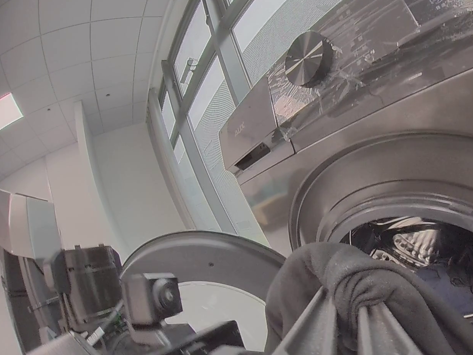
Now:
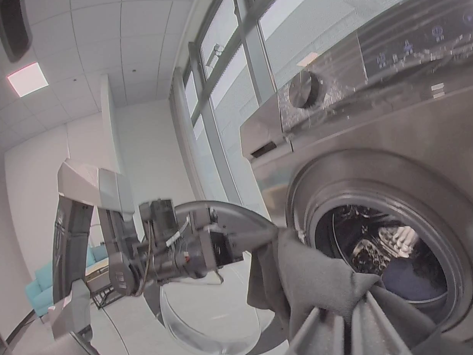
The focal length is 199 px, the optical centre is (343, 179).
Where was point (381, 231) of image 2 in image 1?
[396, 238]
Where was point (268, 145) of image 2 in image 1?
[257, 150]
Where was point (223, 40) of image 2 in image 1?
[197, 53]
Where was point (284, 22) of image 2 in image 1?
[260, 26]
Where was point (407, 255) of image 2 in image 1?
[436, 263]
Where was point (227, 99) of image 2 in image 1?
[206, 117]
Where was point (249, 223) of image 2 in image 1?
[244, 256]
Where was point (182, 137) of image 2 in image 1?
[163, 161]
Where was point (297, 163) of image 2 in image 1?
[303, 169]
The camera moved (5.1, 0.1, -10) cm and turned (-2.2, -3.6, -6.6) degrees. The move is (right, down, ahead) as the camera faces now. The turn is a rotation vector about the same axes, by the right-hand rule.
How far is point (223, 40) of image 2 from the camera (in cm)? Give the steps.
Same point in image 1: (197, 53)
Lens distortion: too large to triangulate
Depth by eye ≈ 169.3 cm
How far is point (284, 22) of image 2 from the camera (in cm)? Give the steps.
Same point in image 1: (260, 26)
Lens distortion: too large to triangulate
Depth by eye ≈ 123.2 cm
